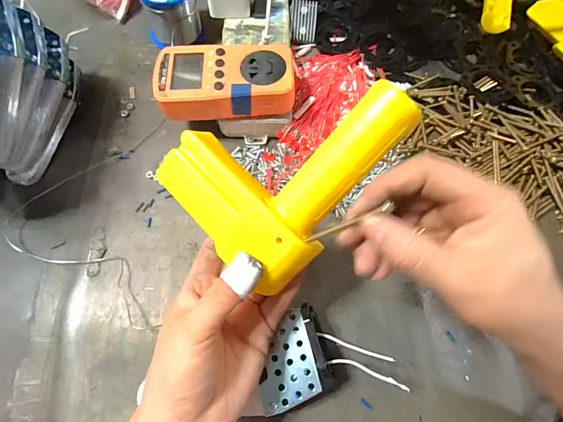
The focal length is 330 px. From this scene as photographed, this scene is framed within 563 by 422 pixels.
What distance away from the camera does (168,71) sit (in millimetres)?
302

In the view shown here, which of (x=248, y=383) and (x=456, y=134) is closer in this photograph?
(x=248, y=383)

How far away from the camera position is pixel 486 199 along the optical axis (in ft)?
0.495

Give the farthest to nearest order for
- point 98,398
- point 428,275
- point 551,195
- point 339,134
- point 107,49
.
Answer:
point 107,49 > point 551,195 > point 98,398 > point 339,134 > point 428,275

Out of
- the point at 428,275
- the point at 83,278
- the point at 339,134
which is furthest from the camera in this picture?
the point at 83,278

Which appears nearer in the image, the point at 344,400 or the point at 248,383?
the point at 248,383

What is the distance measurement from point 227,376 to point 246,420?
77 mm

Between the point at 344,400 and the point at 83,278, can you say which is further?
the point at 83,278

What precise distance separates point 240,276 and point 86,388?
0.175 metres

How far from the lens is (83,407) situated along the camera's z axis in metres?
0.251

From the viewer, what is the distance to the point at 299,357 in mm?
245

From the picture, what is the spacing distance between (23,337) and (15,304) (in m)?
0.031

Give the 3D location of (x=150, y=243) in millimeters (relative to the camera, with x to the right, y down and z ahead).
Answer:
(-121, 30, 304)

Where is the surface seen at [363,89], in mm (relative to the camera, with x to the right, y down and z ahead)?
(91, -135, 364)

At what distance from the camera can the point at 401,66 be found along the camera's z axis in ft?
1.282

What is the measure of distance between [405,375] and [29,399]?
11.72 inches

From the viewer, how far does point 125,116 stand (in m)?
0.357

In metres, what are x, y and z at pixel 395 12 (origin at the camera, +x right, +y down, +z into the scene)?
(0.138, -0.240, 0.397)

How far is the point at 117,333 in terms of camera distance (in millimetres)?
270

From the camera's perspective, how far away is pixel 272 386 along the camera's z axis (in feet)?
0.789

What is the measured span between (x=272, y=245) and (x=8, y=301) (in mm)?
246

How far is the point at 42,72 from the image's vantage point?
0.979 ft

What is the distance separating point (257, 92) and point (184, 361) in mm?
222
